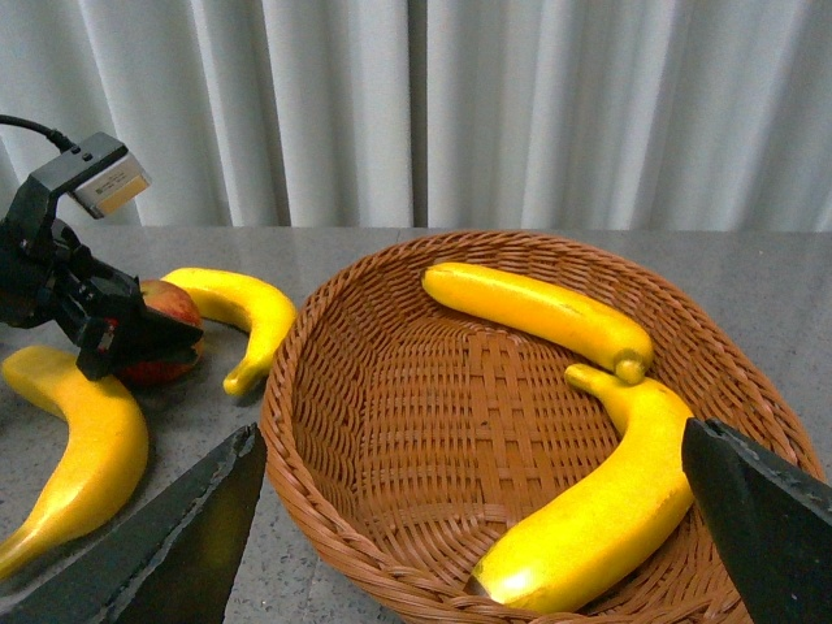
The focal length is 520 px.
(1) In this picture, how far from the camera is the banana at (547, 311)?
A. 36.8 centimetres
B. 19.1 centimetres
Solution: A
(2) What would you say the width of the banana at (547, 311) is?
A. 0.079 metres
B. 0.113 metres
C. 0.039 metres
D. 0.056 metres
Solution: C
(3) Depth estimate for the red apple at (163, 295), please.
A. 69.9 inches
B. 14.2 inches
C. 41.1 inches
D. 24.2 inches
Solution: B
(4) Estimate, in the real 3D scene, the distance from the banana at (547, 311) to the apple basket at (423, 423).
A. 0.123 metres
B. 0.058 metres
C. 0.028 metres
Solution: A
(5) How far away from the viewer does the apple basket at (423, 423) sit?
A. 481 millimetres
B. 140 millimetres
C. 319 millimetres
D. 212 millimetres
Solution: C
